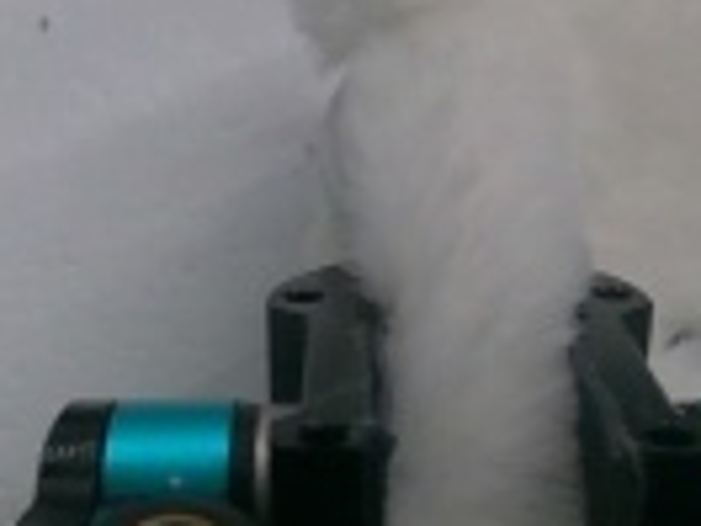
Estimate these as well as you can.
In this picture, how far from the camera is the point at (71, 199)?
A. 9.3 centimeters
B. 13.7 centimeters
B
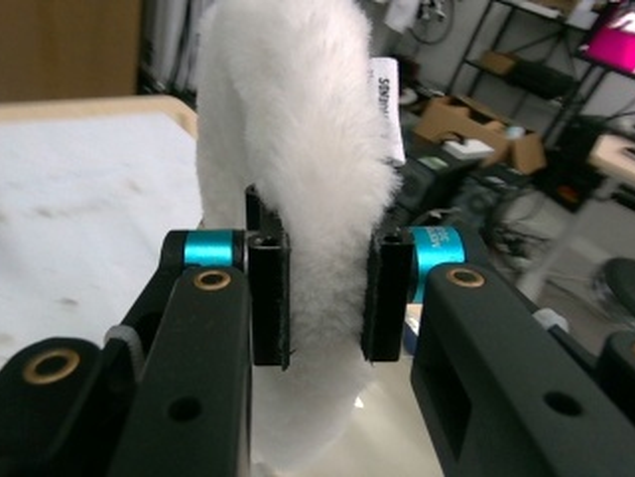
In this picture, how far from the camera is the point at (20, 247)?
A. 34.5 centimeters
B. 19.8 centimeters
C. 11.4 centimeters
A
